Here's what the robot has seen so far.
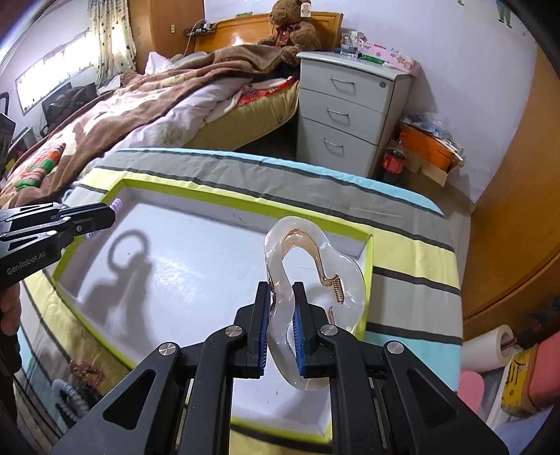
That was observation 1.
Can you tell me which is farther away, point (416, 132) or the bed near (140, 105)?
Point (416, 132)

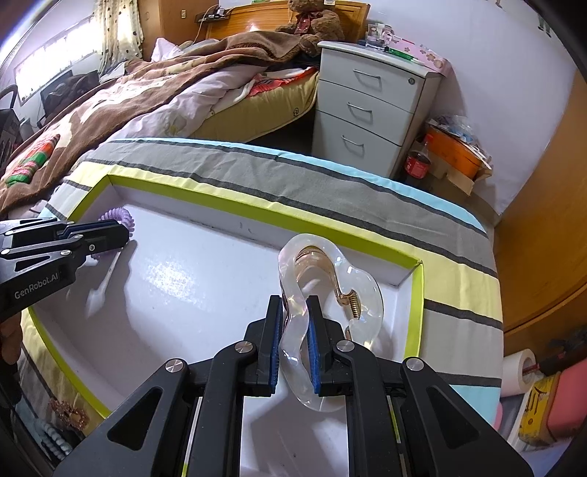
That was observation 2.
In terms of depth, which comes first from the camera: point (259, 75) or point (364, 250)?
Point (364, 250)

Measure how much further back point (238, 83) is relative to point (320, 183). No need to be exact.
Approx. 16 inches

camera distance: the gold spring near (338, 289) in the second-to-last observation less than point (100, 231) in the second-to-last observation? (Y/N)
Y

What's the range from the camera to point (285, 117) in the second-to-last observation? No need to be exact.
Approx. 33 inches

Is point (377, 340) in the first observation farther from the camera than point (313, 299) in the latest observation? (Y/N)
Y

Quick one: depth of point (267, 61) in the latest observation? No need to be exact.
Approx. 25 inches

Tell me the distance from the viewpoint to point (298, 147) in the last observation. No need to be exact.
Approx. 41 inches

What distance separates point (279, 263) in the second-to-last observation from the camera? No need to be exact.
Approx. 4 inches

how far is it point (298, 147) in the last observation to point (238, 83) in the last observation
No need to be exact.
Approx. 20 inches

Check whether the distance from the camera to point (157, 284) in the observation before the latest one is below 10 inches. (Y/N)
Y

